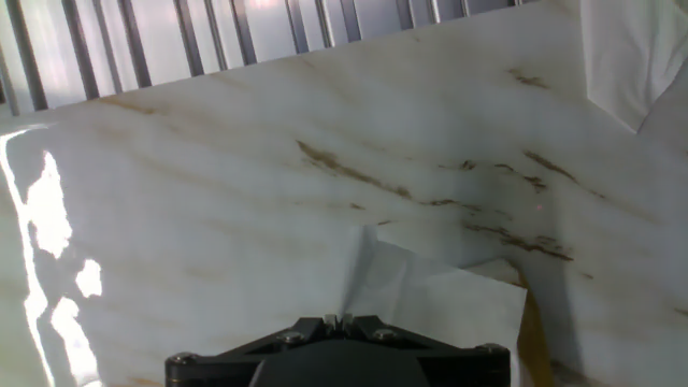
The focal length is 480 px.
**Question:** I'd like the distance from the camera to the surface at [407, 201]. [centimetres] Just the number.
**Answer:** 36.2

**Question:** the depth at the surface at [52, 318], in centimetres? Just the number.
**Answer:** 36.6

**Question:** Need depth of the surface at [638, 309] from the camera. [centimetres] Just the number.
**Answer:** 37.1

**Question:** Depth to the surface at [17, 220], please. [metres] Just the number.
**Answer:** 0.360

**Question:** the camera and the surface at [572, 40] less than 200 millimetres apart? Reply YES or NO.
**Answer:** NO

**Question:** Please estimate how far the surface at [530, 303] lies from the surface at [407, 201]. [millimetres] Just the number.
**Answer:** 108

